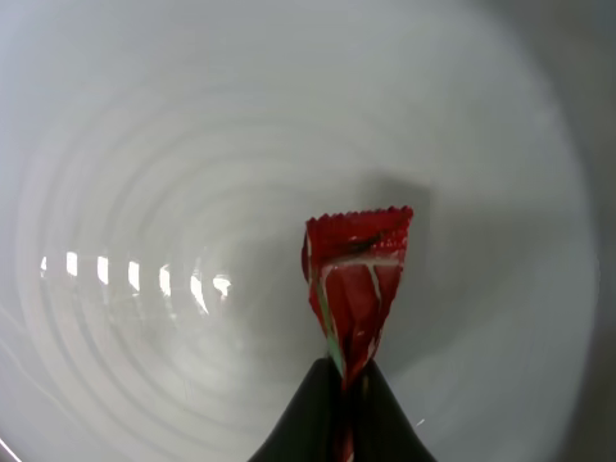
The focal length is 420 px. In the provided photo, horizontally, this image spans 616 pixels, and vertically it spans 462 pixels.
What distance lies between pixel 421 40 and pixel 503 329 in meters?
0.067

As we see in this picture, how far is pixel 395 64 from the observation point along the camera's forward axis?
8.3 cm

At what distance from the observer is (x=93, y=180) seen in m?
0.093

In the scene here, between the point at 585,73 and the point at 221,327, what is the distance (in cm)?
9.7

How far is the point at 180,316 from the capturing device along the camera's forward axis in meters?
0.099

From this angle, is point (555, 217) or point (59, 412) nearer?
point (555, 217)

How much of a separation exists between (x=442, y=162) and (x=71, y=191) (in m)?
0.080

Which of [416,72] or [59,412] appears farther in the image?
[59,412]

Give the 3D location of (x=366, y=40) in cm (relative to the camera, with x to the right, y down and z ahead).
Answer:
(1.2, -3.8, 8.2)

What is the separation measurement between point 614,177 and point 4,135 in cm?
12.8

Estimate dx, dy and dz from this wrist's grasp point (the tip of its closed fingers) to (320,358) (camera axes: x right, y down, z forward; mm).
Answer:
(-5, -5, 1)

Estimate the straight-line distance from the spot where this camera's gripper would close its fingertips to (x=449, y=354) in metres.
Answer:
0.026

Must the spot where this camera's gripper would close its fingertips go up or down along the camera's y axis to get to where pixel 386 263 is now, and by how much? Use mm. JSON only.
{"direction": "up", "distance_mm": 27}

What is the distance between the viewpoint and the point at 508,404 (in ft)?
0.318

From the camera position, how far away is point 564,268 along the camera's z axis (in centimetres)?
8.8

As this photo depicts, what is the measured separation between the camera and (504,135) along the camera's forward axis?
0.084 m

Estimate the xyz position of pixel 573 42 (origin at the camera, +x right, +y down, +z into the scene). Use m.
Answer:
(0.055, -0.039, 0.081)

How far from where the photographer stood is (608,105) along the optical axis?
81mm

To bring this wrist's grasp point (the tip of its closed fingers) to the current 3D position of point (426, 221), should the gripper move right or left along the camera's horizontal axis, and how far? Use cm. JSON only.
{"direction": "right", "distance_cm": 1.8}

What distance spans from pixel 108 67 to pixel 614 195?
0.108m

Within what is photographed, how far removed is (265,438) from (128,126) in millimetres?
79

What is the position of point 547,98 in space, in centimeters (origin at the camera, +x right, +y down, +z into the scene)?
(5.0, -2.8, 8.2)

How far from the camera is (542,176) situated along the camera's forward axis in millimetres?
84

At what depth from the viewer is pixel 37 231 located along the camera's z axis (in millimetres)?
96
